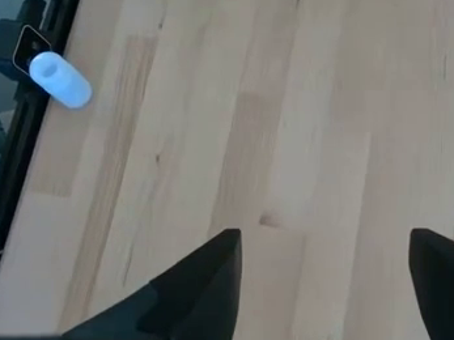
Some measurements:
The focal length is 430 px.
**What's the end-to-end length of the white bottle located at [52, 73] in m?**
That's around 0.064 metres.

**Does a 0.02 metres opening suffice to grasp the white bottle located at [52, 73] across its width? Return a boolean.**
false

